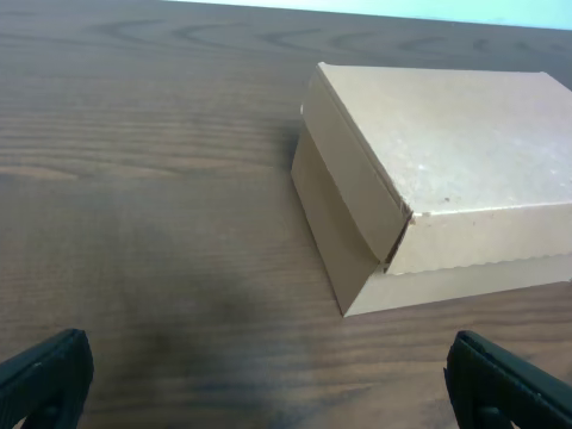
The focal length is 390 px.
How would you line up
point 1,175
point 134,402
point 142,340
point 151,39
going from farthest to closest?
point 151,39, point 1,175, point 142,340, point 134,402

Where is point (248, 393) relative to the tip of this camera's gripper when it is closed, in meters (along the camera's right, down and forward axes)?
(-0.015, 0.063, 0.113)

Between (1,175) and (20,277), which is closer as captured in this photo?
(20,277)

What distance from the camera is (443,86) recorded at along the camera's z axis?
26.4cm

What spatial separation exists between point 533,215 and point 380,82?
11.8cm

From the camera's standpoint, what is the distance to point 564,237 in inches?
8.66

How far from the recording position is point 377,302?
24.5 centimetres

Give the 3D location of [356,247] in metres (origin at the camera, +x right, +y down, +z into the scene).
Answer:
(0.041, 0.019, 0.228)

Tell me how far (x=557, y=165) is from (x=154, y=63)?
37.8 centimetres

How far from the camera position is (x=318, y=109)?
0.828 ft

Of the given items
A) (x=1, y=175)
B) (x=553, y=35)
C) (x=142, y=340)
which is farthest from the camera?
(x=553, y=35)

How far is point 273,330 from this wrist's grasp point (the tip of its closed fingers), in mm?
145

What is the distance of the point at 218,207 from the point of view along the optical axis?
29.3cm

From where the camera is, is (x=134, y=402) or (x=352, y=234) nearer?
(x=134, y=402)

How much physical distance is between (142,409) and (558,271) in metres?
0.29

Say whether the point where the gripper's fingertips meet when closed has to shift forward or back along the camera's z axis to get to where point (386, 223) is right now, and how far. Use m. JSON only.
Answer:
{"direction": "forward", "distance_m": 0.095}

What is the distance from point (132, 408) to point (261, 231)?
14.0 cm

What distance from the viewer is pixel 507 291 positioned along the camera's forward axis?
0.29 meters

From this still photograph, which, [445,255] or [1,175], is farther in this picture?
[1,175]

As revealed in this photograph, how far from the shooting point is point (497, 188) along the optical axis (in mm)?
196

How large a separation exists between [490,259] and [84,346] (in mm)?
199

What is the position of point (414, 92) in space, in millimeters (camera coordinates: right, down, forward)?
(81, -78, 250)

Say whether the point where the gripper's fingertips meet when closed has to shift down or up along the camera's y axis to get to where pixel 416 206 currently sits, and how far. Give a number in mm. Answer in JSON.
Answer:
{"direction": "up", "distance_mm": 37}

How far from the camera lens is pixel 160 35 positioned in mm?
460

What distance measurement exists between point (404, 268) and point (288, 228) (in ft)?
0.37

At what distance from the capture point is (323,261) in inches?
10.88

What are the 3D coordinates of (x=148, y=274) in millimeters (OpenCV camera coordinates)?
(-89, 39, 244)
